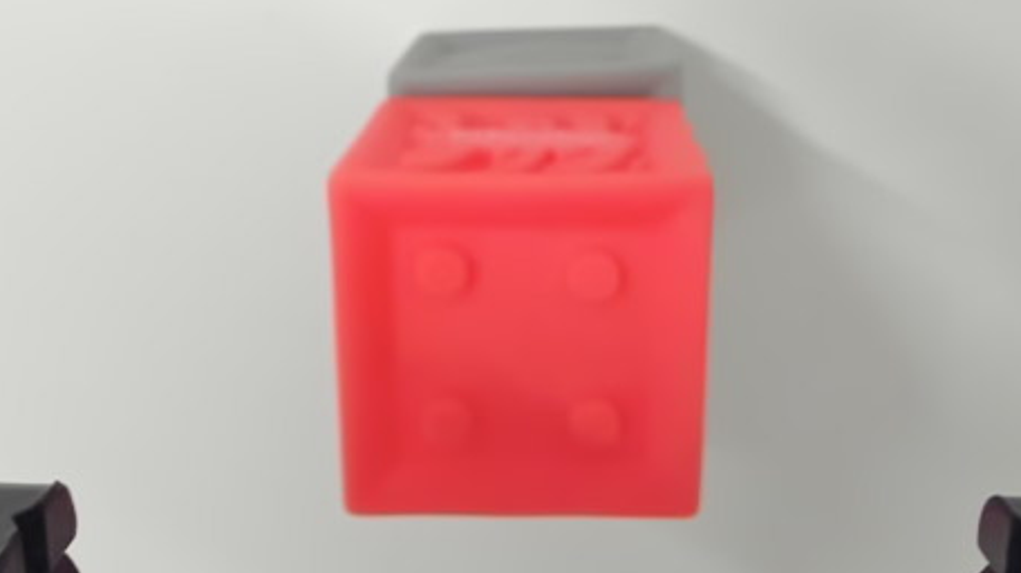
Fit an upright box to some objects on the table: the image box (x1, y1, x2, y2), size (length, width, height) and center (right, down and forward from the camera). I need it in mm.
1. gray block: [390, 27, 683, 98], [56, 8, 51], [7, -47, 229] mm

